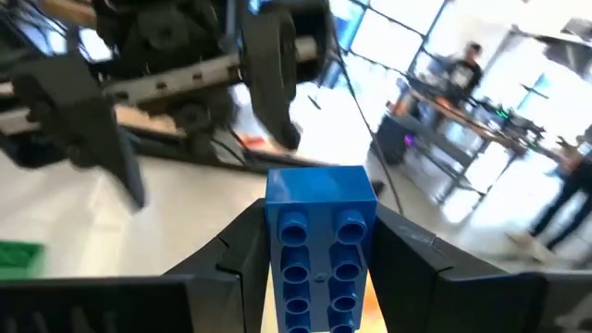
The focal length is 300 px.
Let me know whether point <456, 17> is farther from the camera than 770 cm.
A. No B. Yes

A

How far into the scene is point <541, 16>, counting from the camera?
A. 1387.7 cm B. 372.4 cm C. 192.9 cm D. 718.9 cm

B

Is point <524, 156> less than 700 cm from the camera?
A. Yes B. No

A

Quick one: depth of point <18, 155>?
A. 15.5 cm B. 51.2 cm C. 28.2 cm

A

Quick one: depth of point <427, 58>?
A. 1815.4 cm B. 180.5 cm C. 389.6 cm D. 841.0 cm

C

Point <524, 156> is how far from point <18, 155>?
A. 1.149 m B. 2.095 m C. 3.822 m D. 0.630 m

C

